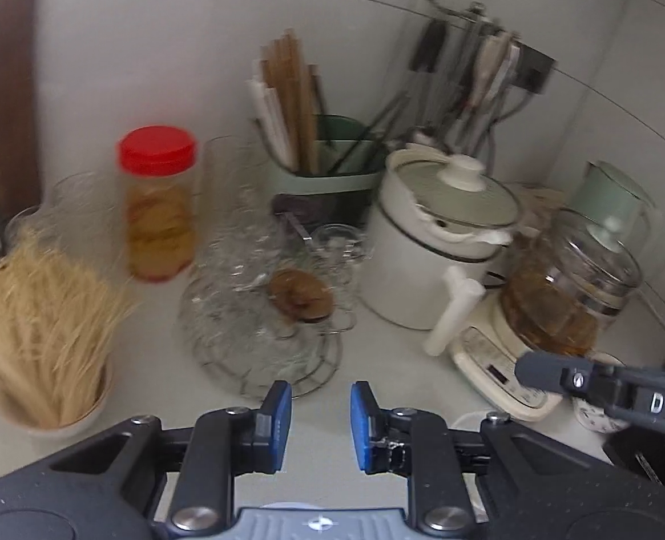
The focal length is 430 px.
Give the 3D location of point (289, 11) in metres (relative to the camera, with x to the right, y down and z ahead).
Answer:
(-0.052, -0.324, 0.461)

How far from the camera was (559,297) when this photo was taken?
45.8cm

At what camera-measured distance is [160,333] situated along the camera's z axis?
0.451m

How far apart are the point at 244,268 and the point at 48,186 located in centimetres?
29.3

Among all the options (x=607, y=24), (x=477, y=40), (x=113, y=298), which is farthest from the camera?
(x=607, y=24)

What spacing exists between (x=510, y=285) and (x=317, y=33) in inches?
16.57

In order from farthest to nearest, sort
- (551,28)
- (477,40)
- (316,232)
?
1. (551,28)
2. (477,40)
3. (316,232)

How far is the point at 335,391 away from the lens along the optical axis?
457 millimetres

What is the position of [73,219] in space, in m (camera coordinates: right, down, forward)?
(-0.241, -0.050, 0.346)

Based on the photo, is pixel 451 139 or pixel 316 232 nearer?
pixel 316 232

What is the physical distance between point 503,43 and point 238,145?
0.381 m

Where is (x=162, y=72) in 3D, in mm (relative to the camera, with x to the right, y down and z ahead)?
(-196, -233, 434)

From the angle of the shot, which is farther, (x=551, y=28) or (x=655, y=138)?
(x=655, y=138)

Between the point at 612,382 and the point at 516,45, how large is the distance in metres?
0.493

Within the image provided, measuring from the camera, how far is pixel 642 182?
81.7cm

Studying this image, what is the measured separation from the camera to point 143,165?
1.369ft

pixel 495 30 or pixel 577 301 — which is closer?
pixel 577 301

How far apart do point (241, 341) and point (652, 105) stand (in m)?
1.031

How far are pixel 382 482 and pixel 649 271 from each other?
0.878 metres

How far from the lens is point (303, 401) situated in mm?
437

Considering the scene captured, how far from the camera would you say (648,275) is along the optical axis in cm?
83.9

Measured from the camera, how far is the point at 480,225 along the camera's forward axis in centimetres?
44.7

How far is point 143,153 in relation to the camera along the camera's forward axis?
1.360 ft
